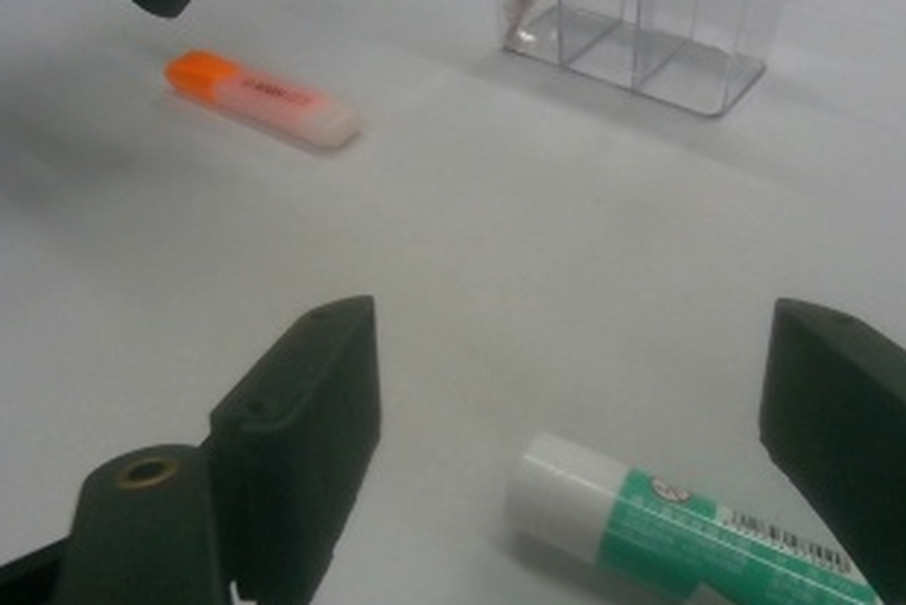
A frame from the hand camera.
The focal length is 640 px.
[INFO] the orange-capped highlighter_width (mm): 23
[INFO] the glue stick located at (767, 580) distance from viewpoint (mm): 135
